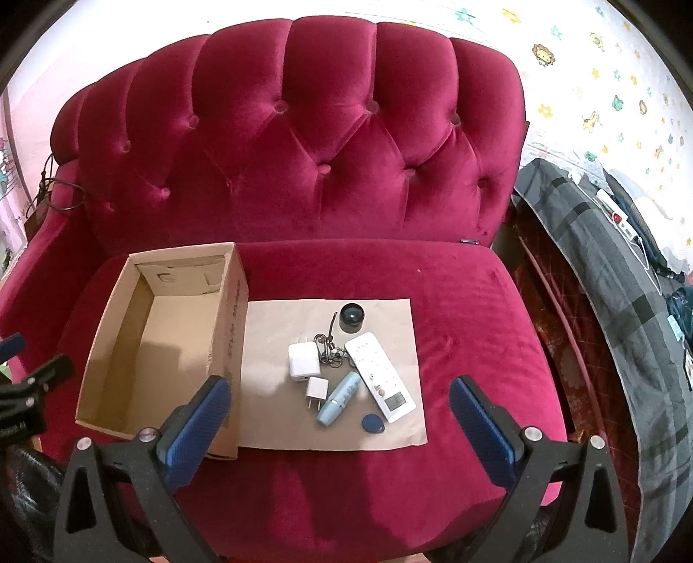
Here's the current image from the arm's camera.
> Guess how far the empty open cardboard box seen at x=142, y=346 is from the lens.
Somewhere near 375 mm.
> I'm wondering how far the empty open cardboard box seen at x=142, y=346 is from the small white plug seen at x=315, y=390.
They're about 326 mm apart.
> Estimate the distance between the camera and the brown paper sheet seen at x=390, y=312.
Estimated at 443 mm.
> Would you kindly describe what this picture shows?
The picture shows a red tufted sofa holding an open cardboard box and a sheet of brown paper with small objects on it, including white adapters, a white power strip or remote-like device, a light blue tube and a black round item, with blue-padded black grippers in the foreground.
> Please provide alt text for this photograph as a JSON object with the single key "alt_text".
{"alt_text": "An open cardboard box and several small items on a sheet of brown paper, set on a red tufted sofa, with gripper jaws in the foreground."}
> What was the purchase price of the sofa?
The photo cannot show that.
